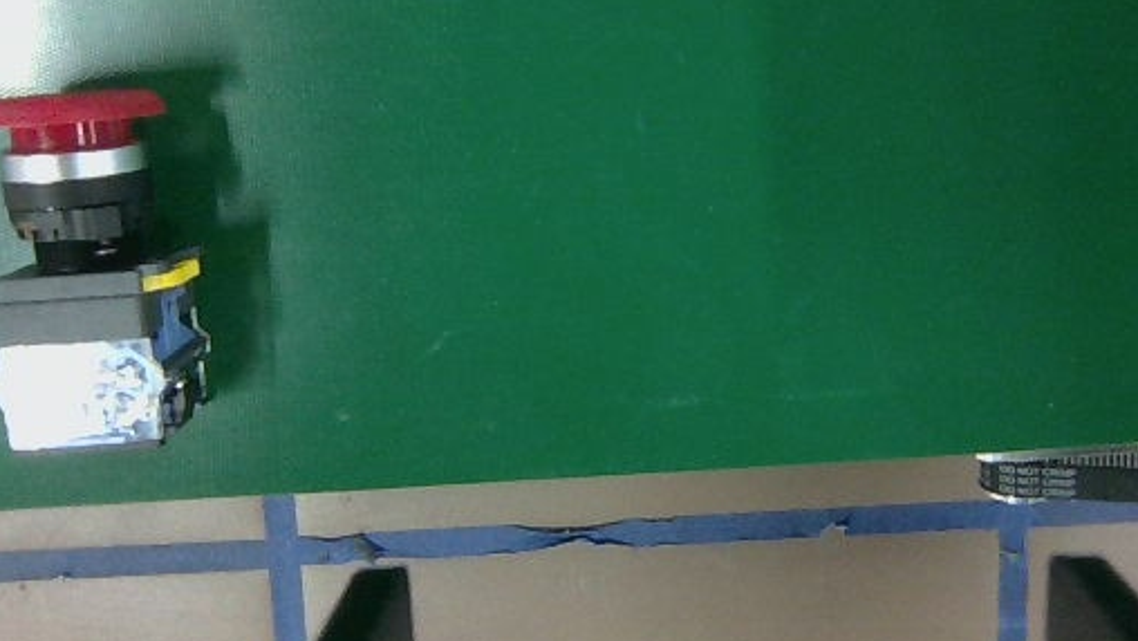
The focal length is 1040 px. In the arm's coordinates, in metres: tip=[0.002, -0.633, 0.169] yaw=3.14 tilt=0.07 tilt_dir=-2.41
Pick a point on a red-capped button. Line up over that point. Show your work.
Red-capped button: pixel (90, 117)
Going straight down, the gripper lands at: (674, 412)
Offset right in the picture ≈ -0.131 m
Offset up in the picture ≈ 0.077 m
Picture right, in the arm's axes = (cos(yaw), sin(yaw)) = (cos(3.14), sin(3.14)) = (-1.000, 0.002)
Picture up, in the arm's axes = (-sin(yaw), cos(yaw)) = (-0.002, -1.000)
Move = offset right × picture right + offset up × picture up = -0.131 × (-1.000, 0.002) + 0.077 × (-0.002, -1.000) = (0.131, -0.077) m
New position = tip + move = (0.002, -0.633) + (0.131, -0.077) = (0.133, -0.710) m
Length of the move = √(0.131² + (-0.077)²) = 0.152 m
Already lined up (within 0.02 m)? 0.152 ≥ 0.02, so no
